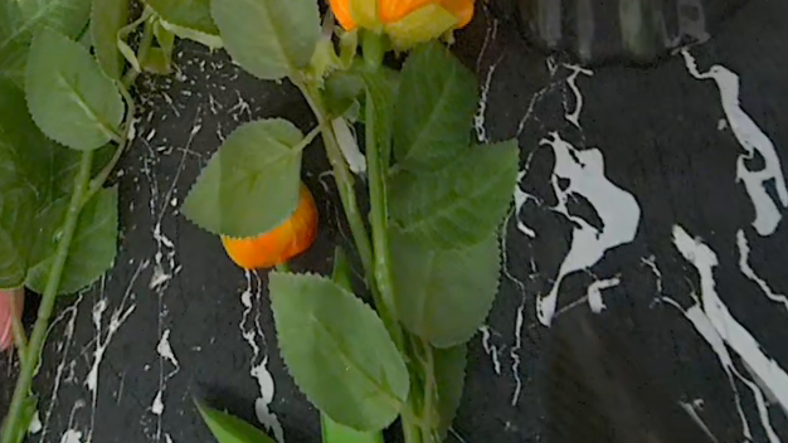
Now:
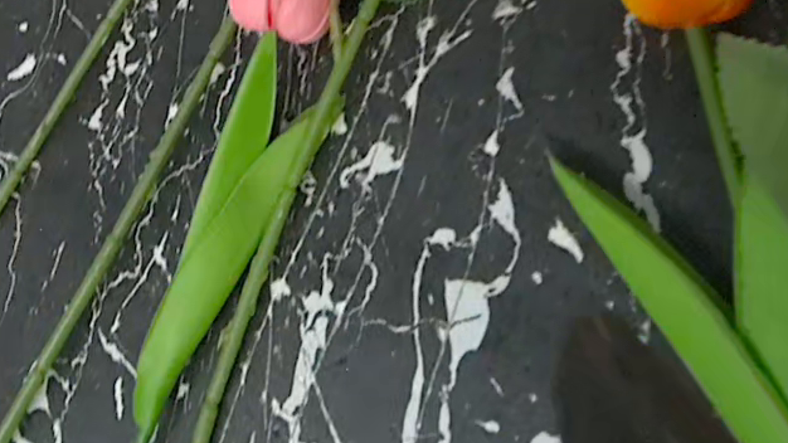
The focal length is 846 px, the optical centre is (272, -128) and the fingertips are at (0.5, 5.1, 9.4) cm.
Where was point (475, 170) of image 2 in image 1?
[147, 432]
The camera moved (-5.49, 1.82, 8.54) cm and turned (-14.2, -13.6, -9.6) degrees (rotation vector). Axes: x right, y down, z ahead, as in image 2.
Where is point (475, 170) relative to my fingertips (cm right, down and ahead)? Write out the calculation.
In image 1: (147, 432)
Lens distortion: small
Corrected for the turn = (147, 432) rotated by (14.2, 13.6, 9.6) degrees = (288, 154)
Shift in x = 288 − 475 = -187 px
Pixels from centre = 288 − 272 = 16 px
Depth = (focal length × move right − pixels from centre × move ahead) / shift = (846 × (-5.49) − 16 × 8.54) / (-187) = (-4644.54 − 136.64) / (-187) = -4781.18 / (-187) = 25.6 cm
Right of the camera ≈ 6.2 cm
Down from the camera ≈ 8.4 cm
Offset = (right, down, depth) − fingertips = (6.2, 8.4, 25.6) − (0.5, 5.1, 9.4) = (5.7, 3.3, 16.2) cm
If I closed now, would that point be between the fingertips? no
